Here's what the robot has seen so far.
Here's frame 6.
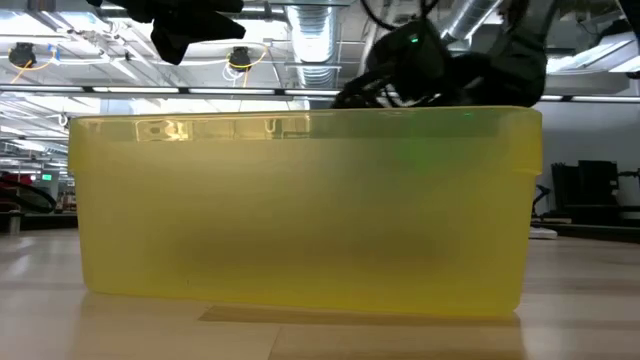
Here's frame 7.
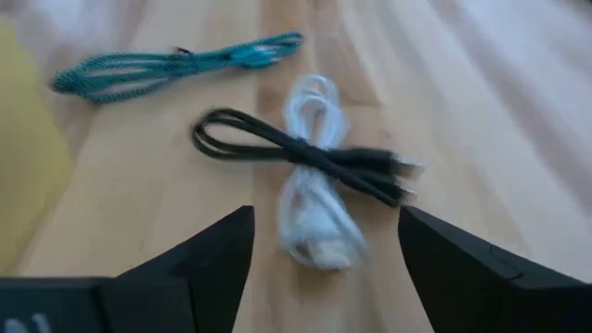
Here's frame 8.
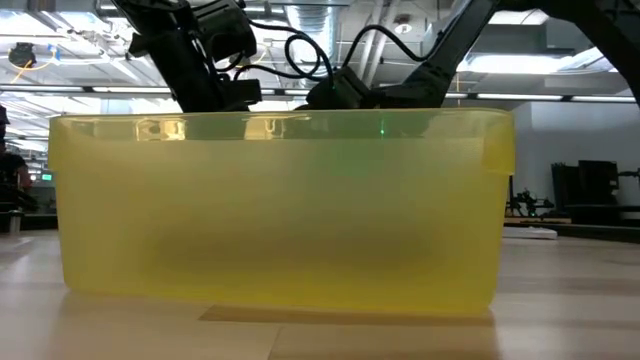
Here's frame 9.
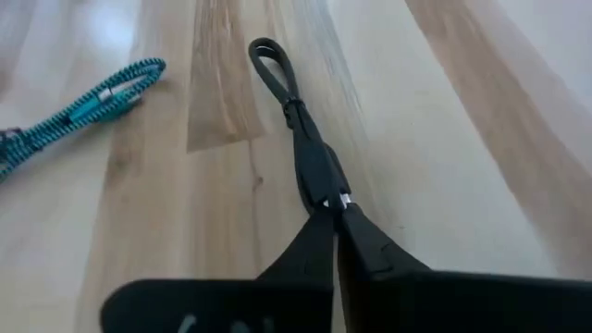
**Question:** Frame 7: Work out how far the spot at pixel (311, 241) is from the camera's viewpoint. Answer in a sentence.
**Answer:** The estimated depth of the spot at pixel (311, 241) from the camera is 122 mm.

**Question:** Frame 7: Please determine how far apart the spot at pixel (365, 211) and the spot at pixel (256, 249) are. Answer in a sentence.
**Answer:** As the crow flies, the spot at pixel (365, 211) to the spot at pixel (256, 249) is 57 mm.

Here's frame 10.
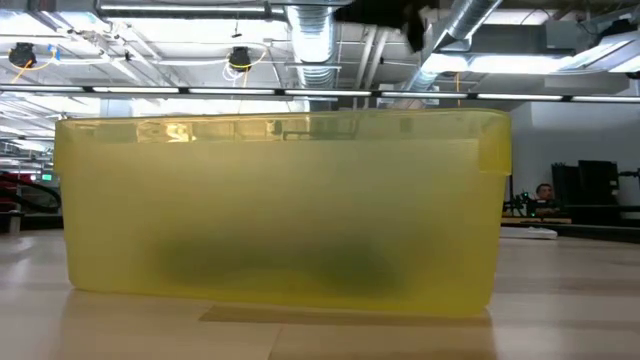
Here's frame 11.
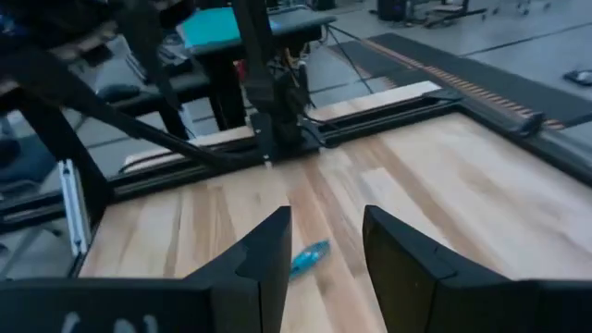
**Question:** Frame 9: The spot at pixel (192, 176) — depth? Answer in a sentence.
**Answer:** The range from the camera to the spot at pixel (192, 176) is 125 mm.

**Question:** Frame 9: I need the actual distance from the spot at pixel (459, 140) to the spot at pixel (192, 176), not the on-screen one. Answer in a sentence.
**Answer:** The actual distance between the spot at pixel (459, 140) and the spot at pixel (192, 176) is close to 106 mm.

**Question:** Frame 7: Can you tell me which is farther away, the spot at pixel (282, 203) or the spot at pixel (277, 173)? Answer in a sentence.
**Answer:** Between the spot at pixel (282, 203) and the spot at pixel (277, 173), the more distant from the lens is the spot at pixel (277, 173).

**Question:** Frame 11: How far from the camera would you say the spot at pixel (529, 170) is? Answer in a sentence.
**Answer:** The scene depth at the spot at pixel (529, 170) is 467 mm.

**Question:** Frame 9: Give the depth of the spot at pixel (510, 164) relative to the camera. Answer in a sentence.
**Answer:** Judging by eye, the spot at pixel (510, 164) is 105 mm from the camera.

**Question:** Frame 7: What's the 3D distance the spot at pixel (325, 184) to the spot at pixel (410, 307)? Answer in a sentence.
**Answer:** A string stretched from the spot at pixel (325, 184) to the spot at pixel (410, 307) would measure 63 mm.

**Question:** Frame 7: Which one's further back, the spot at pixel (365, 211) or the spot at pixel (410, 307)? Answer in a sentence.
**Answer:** Comparing the spot at pixel (365, 211) with the spot at pixel (410, 307), the object at greater depth is the spot at pixel (365, 211).

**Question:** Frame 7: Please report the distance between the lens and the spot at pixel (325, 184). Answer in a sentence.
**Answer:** The picture puts the spot at pixel (325, 184) at a depth of 140 mm.

